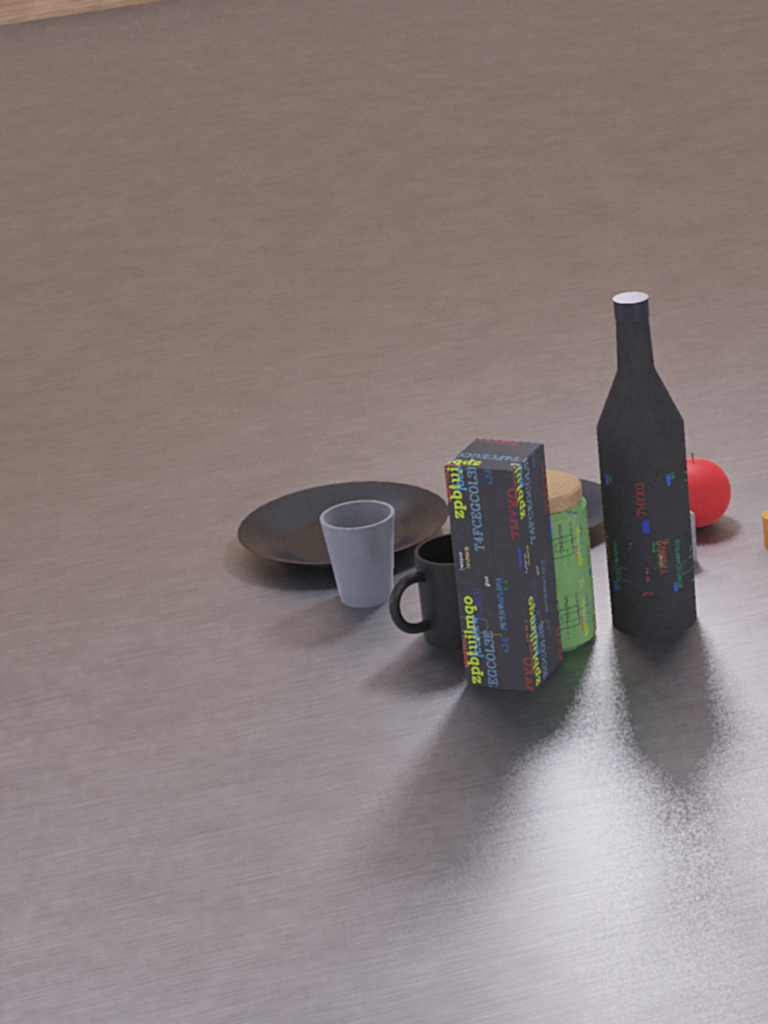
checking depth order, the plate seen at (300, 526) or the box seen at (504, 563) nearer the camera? The closer one is the box.
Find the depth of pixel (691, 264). It's 10.7 feet away.
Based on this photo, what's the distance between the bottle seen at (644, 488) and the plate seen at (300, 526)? 1.6 feet
